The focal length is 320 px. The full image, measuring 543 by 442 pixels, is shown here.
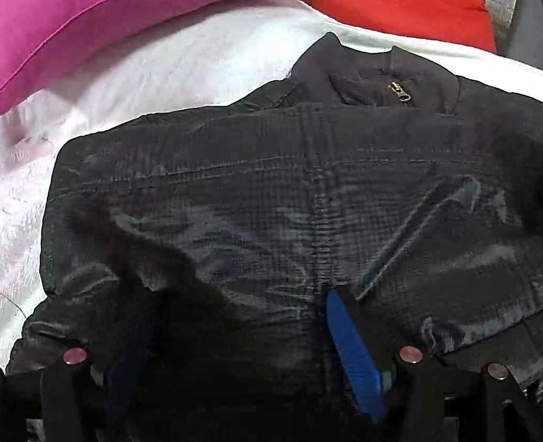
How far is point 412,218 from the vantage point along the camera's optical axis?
5.41 inches

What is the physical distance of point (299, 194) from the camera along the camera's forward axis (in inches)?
5.69

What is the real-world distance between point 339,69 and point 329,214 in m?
0.198

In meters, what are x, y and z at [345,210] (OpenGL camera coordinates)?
(0.033, 0.004, -0.140)

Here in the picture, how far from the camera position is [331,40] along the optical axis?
30.4cm

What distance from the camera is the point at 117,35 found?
229 millimetres

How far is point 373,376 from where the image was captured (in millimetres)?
70

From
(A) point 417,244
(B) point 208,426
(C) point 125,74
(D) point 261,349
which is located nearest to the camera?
(B) point 208,426

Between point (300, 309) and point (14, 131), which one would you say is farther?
point (14, 131)

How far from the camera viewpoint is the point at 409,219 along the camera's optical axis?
5.39 inches

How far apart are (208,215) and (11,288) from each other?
14.7cm

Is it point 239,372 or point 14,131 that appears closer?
point 239,372

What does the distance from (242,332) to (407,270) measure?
0.074 m

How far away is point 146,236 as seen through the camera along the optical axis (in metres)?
0.139

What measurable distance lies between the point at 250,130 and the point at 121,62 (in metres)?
0.213

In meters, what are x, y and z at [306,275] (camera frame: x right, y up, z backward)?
(0.014, -0.022, -0.128)

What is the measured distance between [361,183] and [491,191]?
8.2cm

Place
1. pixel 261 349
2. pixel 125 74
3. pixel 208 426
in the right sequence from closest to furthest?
pixel 208 426, pixel 261 349, pixel 125 74

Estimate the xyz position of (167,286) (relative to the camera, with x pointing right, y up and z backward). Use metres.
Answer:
(-0.043, -0.027, -0.127)

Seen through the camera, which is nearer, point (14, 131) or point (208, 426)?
point (208, 426)

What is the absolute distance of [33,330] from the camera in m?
0.105

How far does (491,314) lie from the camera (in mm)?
116

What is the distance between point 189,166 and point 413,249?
11.5 centimetres
